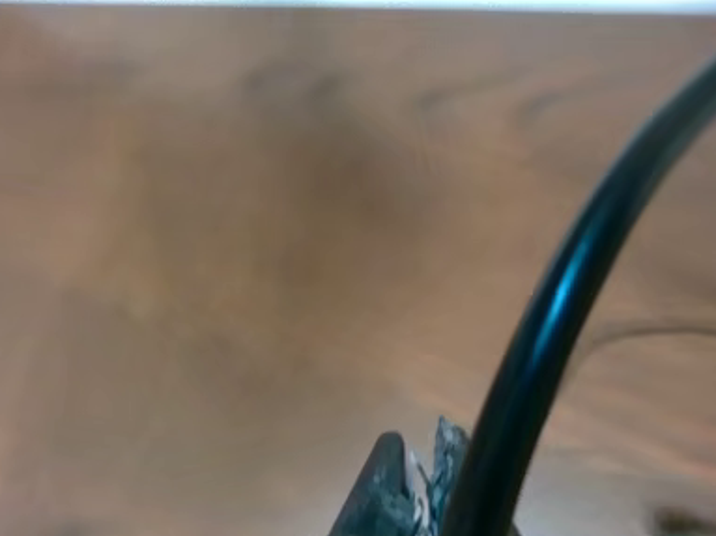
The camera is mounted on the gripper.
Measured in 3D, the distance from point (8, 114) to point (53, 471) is 45.8 centimetres.
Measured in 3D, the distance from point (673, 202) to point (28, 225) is 67.6 centimetres.
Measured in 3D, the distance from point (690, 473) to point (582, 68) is 31.8 centimetres.
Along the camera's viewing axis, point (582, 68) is 48.2 centimetres out.
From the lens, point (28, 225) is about 72.5 centimetres away.
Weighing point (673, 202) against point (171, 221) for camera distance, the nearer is point (673, 202).
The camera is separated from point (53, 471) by 61.3 centimetres.
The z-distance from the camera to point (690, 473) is 37.7 centimetres.
